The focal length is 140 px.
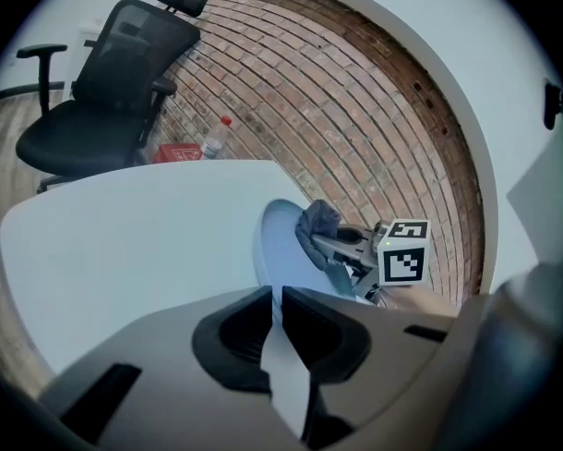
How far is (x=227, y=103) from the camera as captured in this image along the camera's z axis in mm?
440

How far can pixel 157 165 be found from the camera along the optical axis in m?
0.117

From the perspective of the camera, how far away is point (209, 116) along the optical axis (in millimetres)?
476

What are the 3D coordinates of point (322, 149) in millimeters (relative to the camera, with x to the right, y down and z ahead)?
(146, -267, 444)

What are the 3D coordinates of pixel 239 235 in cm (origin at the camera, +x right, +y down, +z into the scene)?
(-5.3, 1.2, 17.1)

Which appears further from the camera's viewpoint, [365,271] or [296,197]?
[296,197]

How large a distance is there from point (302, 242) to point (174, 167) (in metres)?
0.223

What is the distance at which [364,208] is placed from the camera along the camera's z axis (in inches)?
19.24

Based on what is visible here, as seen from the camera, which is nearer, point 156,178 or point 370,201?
point 156,178

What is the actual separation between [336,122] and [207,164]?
1.474ft

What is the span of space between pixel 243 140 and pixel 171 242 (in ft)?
1.747

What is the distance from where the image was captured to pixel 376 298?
0.207m

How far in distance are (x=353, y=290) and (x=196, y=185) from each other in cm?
30.9

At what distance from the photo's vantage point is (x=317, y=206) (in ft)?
0.835

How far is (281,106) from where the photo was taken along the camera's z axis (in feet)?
1.346

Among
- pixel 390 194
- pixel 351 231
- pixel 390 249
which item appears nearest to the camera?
pixel 390 249

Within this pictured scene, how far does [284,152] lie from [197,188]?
0.413 metres

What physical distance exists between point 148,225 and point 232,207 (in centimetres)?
10.8

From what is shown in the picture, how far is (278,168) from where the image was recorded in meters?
0.472

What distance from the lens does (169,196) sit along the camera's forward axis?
0.384ft

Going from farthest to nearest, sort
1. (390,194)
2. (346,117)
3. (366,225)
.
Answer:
(366,225), (390,194), (346,117)

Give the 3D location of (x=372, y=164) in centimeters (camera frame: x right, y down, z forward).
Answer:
(32.3, -21.1, 42.1)

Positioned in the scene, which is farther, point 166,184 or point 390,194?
point 390,194
